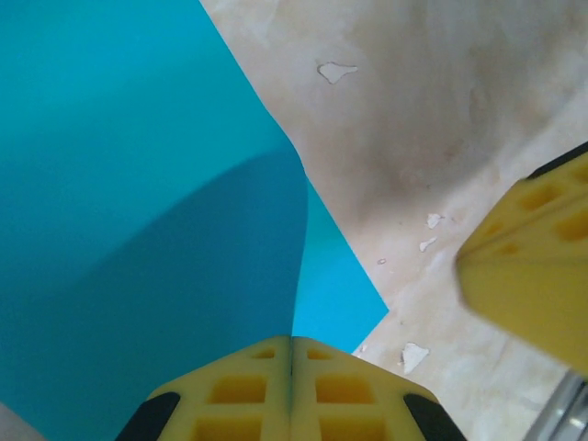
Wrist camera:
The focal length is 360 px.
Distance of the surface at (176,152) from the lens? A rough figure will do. It's about 99 millimeters away.
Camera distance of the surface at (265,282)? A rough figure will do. The surface at (265,282) sits about 114 millimeters away.
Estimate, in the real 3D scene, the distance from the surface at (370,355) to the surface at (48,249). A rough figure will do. Looks like 112 millimeters.
